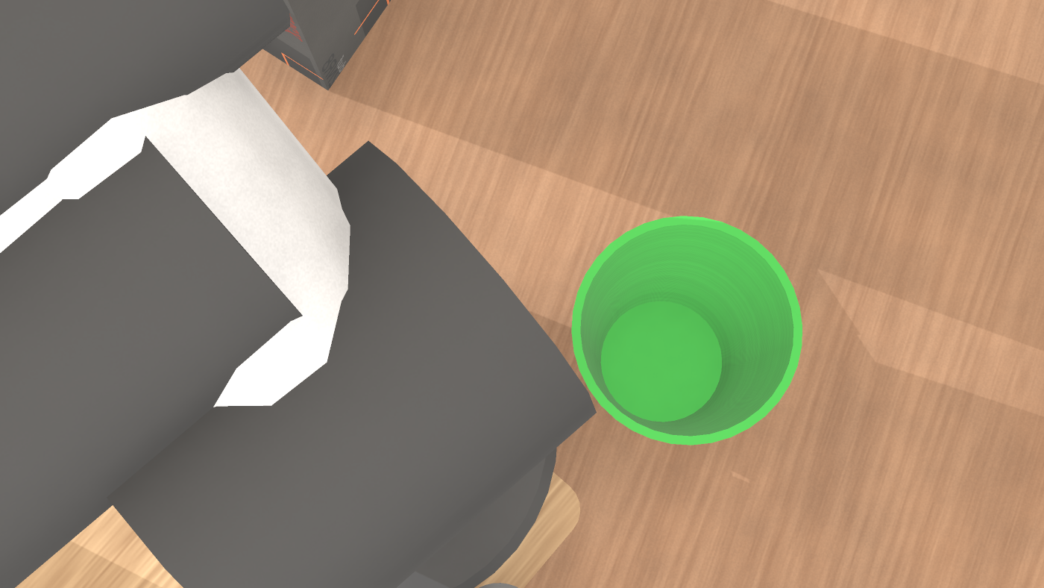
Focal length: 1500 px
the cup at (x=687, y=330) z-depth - 602 millimetres.
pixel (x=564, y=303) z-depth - 608 millimetres.
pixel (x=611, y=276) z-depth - 535 millimetres.
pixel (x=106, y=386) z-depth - 360 millimetres.
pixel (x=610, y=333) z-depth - 602 millimetres.
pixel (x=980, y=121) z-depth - 620 millimetres.
